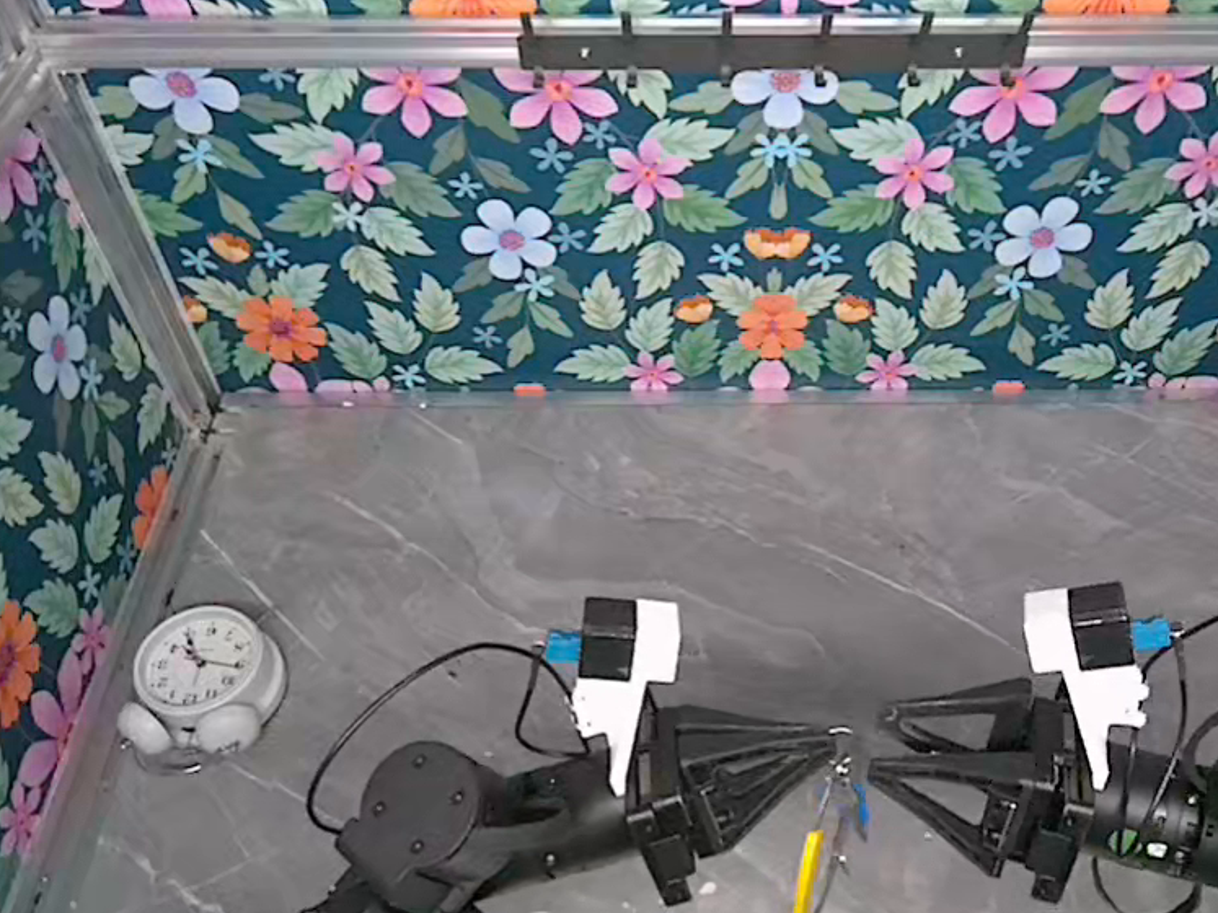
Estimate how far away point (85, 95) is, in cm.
100.0
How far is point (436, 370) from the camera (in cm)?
124.3
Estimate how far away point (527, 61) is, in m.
0.94
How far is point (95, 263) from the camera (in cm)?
108.9
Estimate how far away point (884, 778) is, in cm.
59.1
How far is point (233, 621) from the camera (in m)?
1.01
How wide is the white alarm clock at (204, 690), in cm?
12.1
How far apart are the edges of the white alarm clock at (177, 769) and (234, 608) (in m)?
0.14
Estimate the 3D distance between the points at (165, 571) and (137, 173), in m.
0.36
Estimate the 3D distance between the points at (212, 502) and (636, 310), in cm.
45.8
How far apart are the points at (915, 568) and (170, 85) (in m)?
0.76
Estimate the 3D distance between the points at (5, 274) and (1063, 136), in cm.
88.6
